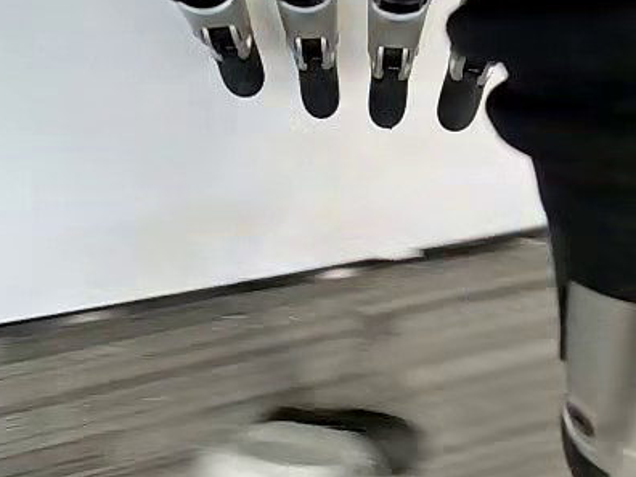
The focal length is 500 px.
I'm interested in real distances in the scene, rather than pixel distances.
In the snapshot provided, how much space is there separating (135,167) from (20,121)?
4.0 cm

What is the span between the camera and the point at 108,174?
20.2 cm

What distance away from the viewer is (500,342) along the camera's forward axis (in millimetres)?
566

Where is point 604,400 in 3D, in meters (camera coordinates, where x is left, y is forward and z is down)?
(-0.042, 0.071, 0.024)

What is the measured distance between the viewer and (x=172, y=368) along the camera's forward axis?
1.797 feet

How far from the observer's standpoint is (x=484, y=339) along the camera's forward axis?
0.566 m

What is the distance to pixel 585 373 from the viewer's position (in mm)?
73

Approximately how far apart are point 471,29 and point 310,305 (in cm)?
51.4

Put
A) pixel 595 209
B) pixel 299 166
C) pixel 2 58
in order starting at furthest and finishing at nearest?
pixel 299 166 > pixel 2 58 > pixel 595 209

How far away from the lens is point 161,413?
53.8cm

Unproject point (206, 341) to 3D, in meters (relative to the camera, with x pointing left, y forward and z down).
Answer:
(0.120, 0.554, 0.111)

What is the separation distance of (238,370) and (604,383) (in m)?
0.509

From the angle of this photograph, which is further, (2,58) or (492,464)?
(492,464)

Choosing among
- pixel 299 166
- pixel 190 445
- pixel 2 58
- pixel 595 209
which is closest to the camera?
pixel 595 209

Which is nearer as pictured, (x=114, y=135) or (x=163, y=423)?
(x=114, y=135)

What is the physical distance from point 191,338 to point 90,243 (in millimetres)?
356

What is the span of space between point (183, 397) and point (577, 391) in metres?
0.520

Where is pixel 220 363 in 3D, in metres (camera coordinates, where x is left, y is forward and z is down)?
(0.103, 0.550, 0.134)

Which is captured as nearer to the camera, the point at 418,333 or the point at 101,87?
the point at 101,87

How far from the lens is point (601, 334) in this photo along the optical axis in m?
0.068

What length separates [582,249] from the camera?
0.064 metres

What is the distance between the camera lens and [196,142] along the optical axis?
0.659 feet

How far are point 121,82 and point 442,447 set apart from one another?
49.8 cm
